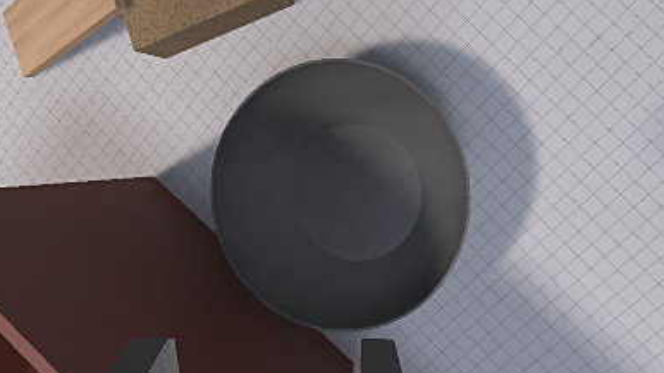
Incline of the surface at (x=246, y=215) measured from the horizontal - 51°
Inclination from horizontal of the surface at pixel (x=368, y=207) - 0°
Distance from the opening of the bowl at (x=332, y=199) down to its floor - 3.9 cm
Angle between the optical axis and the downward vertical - 20°
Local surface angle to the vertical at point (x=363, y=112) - 51°
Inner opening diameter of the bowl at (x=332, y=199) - 14.6 cm
